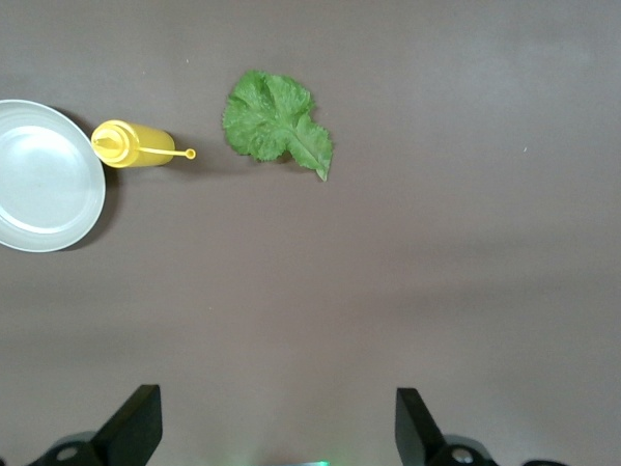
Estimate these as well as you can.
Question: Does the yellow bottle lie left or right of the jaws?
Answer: left

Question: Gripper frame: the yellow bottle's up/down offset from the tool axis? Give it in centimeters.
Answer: 13.8 centimeters up

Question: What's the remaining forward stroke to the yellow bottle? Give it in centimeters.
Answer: 25.5 centimeters

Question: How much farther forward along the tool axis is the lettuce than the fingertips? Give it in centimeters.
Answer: 39.3 centimeters

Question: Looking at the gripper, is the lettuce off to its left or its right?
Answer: left

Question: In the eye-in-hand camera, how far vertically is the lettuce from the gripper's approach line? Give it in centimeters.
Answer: 18.7 centimeters up

